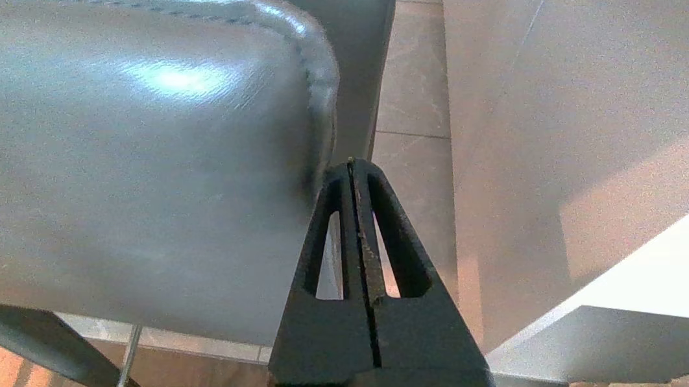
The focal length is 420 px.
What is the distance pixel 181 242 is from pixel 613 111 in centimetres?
35.3

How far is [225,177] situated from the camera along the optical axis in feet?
0.415

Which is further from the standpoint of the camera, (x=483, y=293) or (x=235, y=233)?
(x=483, y=293)

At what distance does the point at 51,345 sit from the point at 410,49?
1.163 metres

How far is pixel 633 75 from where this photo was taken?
1.080 ft

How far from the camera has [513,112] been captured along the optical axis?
59.4 centimetres

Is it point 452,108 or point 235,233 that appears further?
point 452,108

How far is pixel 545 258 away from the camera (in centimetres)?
44.5

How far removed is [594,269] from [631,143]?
0.105 metres

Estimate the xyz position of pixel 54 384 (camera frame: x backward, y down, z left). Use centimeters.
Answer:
(-74.0, 35.4, 53.5)

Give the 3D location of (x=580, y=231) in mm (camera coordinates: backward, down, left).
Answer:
(-382, 33, -209)

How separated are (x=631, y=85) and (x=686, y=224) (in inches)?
4.73

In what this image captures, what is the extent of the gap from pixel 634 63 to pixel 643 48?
0.044 feet

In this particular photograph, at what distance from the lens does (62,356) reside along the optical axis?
1.650ft

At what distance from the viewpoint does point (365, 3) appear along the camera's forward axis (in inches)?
17.74

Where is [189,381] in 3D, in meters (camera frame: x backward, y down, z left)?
(-0.755, 0.347, 0.286)

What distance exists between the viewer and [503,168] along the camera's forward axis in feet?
2.002

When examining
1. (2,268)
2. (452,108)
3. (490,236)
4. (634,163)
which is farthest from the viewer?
(452,108)

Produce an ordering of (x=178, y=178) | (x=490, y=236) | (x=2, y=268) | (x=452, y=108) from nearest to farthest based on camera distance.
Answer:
(x=178, y=178), (x=2, y=268), (x=490, y=236), (x=452, y=108)

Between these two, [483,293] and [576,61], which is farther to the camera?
[483,293]

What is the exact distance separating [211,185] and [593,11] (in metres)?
0.417

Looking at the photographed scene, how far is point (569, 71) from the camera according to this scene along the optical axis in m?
0.437

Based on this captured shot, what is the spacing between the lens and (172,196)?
0.137m
